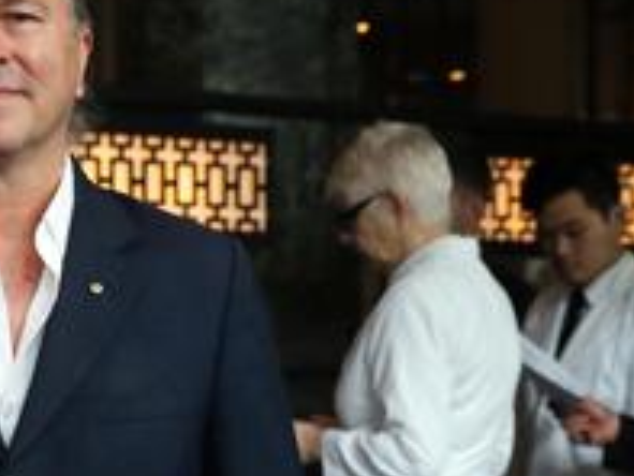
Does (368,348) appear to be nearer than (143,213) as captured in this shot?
No

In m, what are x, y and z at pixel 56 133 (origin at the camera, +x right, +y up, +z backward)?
(-0.23, 0.09, -2.46)

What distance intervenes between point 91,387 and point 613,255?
3.91 metres

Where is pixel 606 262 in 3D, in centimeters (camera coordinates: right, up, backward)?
(63, -5, -622)

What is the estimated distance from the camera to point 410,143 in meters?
5.13

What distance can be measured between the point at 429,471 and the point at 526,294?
3093 mm

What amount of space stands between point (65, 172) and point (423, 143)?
8.70 feet

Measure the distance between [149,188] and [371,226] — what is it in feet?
7.33

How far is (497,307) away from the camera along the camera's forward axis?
5.13 m

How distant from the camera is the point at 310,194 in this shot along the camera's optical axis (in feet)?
26.1

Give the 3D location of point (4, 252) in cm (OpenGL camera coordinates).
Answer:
(-28, -1, -249)

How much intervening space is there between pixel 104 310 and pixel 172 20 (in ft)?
19.5

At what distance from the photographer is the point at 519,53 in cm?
1965

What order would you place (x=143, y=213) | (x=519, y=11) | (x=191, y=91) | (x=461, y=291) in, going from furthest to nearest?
(x=519, y=11)
(x=191, y=91)
(x=461, y=291)
(x=143, y=213)

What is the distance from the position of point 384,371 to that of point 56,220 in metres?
2.56

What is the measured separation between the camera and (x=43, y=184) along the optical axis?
8.17ft

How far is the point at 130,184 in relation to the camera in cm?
728

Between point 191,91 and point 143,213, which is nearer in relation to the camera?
point 143,213

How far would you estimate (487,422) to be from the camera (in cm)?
513

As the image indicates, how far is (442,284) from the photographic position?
5.03 metres

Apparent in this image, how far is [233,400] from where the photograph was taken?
2.51 meters

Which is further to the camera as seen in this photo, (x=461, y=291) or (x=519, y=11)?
(x=519, y=11)

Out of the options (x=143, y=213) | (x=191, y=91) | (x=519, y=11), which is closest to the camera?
(x=143, y=213)
